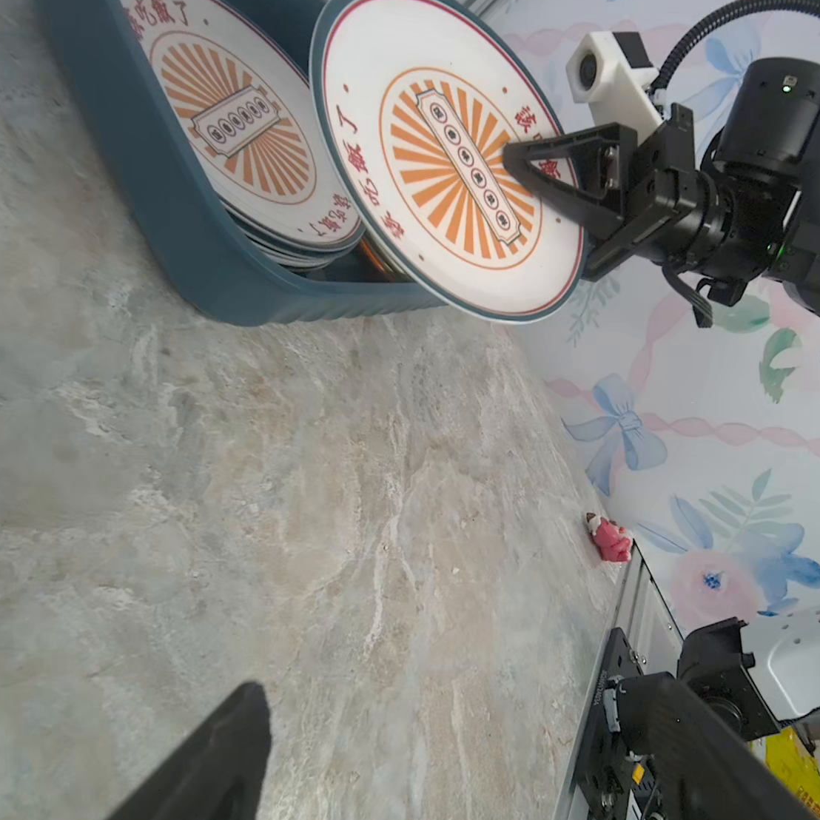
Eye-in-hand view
How far to the side of the end effector does the plastic bin seen at (129, 158) lie? Round it.
17 cm to the left.
In the picture from the camera on the wrist, what's the up/down difference between the plastic bin seen at (129, 158) and the gripper's direction line? Round it.
8 cm up.
In the direction the fingers point, how far is the plastic bin seen at (129, 158) ahead of the jaws? Round it.
21 cm.
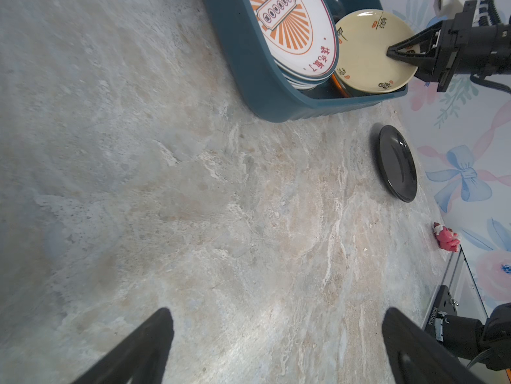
How far to the side of the end effector does the black plate seen at (397, 164) lie? Round it.
24 cm to the right.
In the picture from the camera on the wrist, what's the up/down difference between the pale yellow plate seen at (366, 49) and the gripper's direction line? Round it.
12 cm up.
In the direction the fingers point, how far is the pale yellow plate seen at (366, 49) ahead of the jaws? Round it.
38 cm.
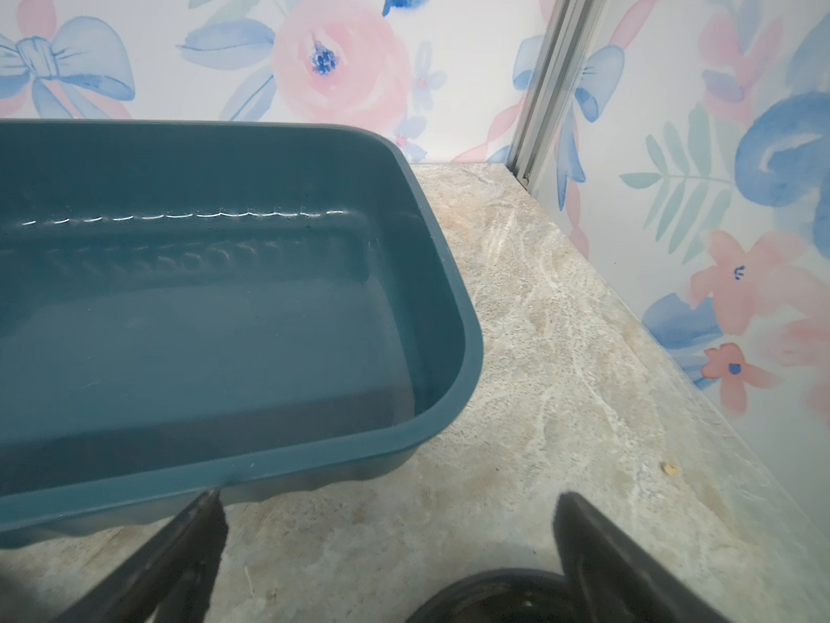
How far to the side of the end effector does the black plate seen at (501, 593) lie? Round it.
4 cm to the right.
In the picture from the camera on the wrist, what's the up/down difference between the black plate seen at (501, 593) and the gripper's direction line? Round it.
7 cm down.
